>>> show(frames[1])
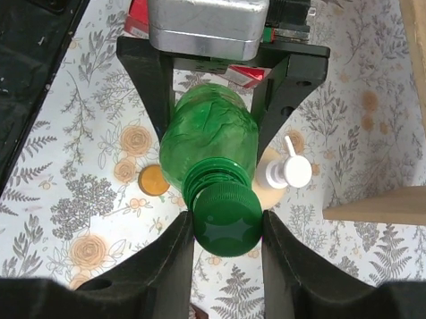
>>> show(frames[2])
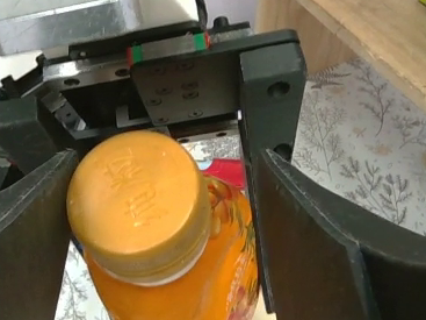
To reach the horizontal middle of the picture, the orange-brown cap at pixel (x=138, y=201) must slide right.
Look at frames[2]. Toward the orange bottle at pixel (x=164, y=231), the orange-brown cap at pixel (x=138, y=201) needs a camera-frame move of 0.007 m to the right, 0.006 m down and 0.005 m back.
